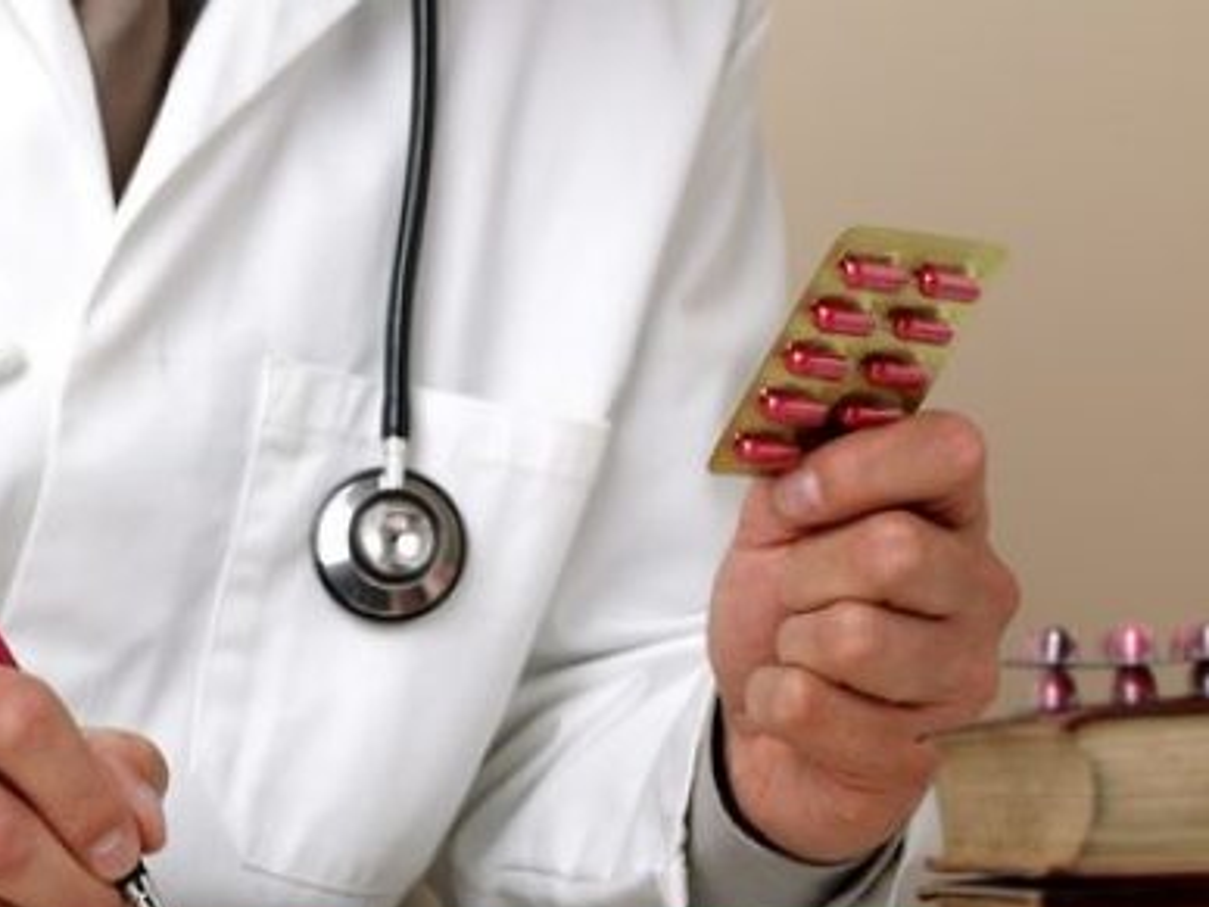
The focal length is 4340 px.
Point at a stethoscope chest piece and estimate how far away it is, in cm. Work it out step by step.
Position in the image: (387, 547)
Opposite edges: (319, 515), (459, 575)
Size in pixels = sqrt((459 - 319)^2 + (575 - 515)^2) = 152 px
Real size: about 4.6 cm
Distance from the camera = focal length * real size / size in pixels = 4340 * 4.6 / 152 = 131.3 cm
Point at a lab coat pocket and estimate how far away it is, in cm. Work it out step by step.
Position in the image: (353, 684)
Opposite edges: (291, 877), (459, 397)
Size in pixels = sqrt((459 - 291)^2 + (877 - 397)^2) = 509 px
Real size: about 15.5 cm
Distance from the camera = focal length * real size / size in pixels = 4340 * 15.5 / 509 = 132.2 cm
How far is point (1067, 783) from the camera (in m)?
0.910
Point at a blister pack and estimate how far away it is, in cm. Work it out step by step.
Position in the image: (858, 344)
Opposite edges: (715, 472), (973, 241)
Size in pixels = sqrt((973 - 715)^2 + (472 - 241)^2) = 346 px
Real size: about 9.2 cm
Distance from the camera = focal length * real size / size in pixels = 4340 * 9.2 / 346 = 115.4 cm
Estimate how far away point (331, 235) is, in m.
1.338
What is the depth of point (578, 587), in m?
1.407
